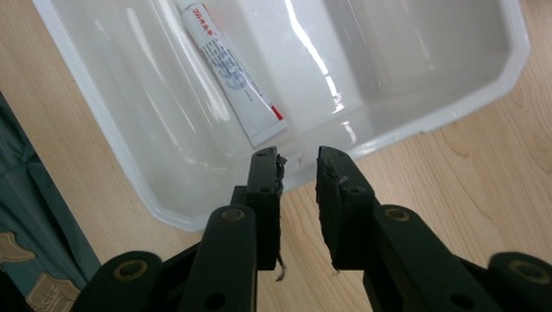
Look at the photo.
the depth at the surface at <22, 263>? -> 31.9 centimeters
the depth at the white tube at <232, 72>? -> 22.6 centimeters
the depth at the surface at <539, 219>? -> 25.7 centimeters
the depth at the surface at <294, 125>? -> 24.5 centimeters
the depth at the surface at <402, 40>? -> 22.4 centimeters
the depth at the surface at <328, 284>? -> 26.8 centimeters
